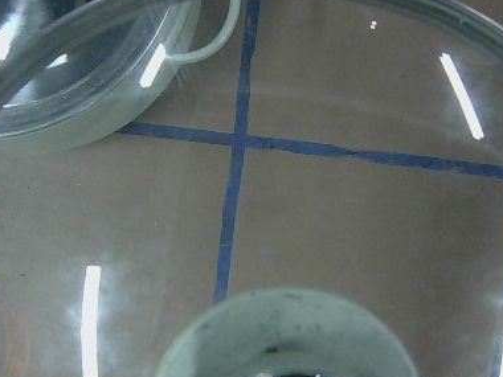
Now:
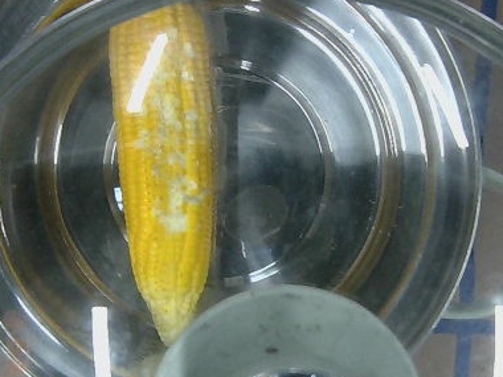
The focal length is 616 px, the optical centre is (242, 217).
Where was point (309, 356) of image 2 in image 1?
moved
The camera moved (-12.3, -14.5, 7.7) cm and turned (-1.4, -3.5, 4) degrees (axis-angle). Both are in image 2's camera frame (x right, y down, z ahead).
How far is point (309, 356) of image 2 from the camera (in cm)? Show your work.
Same point in image 1: it moved, so can't triangulate
Depth ≈ 14.3 cm
